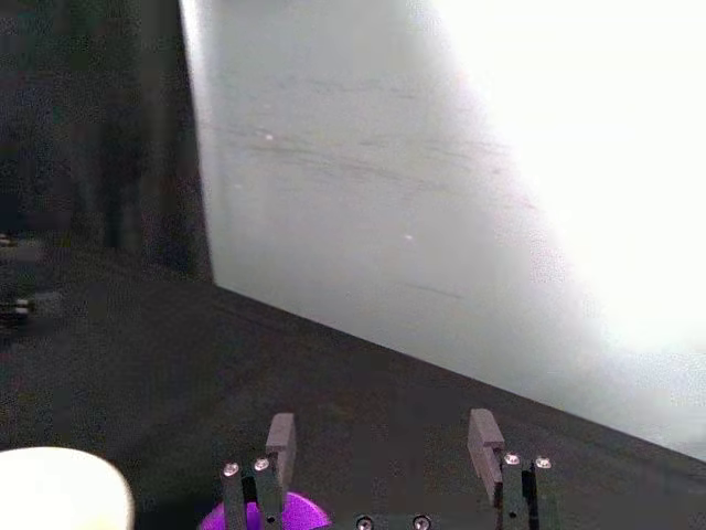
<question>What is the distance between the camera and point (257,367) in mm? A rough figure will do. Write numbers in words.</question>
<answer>four hundred fifty-four millimetres</answer>
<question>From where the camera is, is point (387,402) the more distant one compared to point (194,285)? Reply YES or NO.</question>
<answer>NO</answer>
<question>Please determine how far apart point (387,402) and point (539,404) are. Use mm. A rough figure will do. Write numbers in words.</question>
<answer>one hundred fifty millimetres</answer>
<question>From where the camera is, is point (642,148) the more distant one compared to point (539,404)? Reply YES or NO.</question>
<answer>YES</answer>
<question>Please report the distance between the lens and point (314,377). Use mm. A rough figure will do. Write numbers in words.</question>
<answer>four hundred forty-four millimetres</answer>
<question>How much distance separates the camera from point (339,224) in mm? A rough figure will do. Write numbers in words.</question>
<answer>eight hundred thirty-six millimetres</answer>
